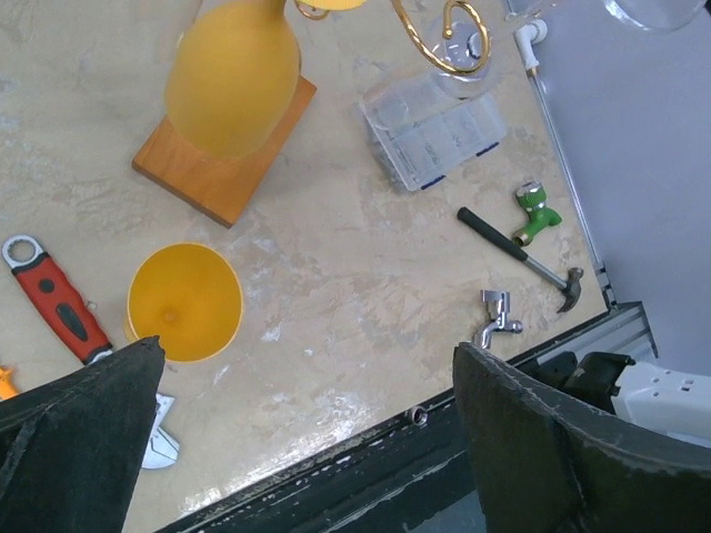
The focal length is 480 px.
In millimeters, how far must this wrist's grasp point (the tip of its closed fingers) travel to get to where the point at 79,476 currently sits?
70

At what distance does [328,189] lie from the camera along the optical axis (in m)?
0.594

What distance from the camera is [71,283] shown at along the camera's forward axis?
0.443m

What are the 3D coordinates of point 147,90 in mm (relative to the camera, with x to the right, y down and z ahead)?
(-229, -193, 511)

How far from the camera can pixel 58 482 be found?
8.6cm

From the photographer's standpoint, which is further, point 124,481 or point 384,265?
point 384,265

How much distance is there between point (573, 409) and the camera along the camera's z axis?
0.093 metres

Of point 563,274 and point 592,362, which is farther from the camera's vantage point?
point 563,274

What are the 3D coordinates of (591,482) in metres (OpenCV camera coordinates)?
(0.035, 0.032, 0.072)

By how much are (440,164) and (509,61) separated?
295mm

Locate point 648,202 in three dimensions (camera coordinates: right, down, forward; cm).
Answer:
(46.8, -10.2, 78.2)

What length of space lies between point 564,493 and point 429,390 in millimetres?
547

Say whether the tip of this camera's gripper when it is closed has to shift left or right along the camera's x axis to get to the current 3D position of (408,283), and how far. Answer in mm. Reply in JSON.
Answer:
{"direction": "right", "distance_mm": 82}

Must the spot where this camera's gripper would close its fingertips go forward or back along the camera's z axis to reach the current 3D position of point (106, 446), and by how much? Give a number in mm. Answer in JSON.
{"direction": "back", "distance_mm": 43}

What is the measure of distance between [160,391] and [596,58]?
81.5cm

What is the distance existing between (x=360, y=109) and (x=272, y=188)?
0.168m

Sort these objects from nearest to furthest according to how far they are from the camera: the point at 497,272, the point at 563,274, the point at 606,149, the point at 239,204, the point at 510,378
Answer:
the point at 510,378, the point at 239,204, the point at 497,272, the point at 563,274, the point at 606,149

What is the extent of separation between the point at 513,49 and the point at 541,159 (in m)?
0.195

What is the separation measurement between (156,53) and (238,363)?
356mm

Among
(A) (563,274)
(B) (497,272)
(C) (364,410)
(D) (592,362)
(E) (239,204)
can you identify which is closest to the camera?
(E) (239,204)

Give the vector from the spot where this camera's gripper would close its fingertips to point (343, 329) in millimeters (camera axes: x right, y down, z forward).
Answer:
(0, 49, 422)

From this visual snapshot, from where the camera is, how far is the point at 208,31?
270mm

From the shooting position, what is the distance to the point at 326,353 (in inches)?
21.77

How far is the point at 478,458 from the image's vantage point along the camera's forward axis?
12.3 cm

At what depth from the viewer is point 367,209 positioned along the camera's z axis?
0.616 meters

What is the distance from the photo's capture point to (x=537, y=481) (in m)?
0.089

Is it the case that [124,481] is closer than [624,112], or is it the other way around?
[124,481]
